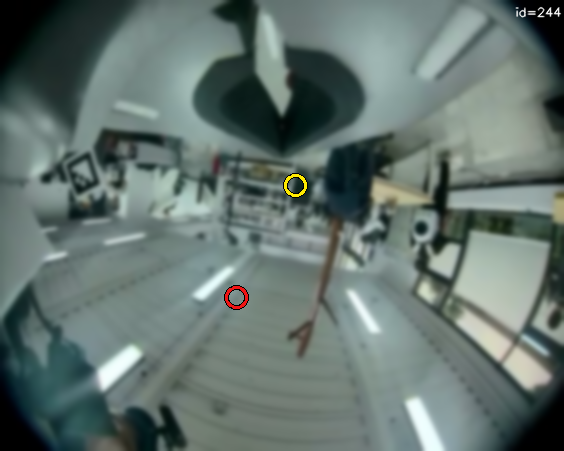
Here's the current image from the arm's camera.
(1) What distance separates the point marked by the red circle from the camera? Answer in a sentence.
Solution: From the look of it, the point marked by the red circle is 2.35 metres from the camera.
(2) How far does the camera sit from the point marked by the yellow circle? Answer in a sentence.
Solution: The point marked by the yellow circle sits 3.49 metres from the camera.
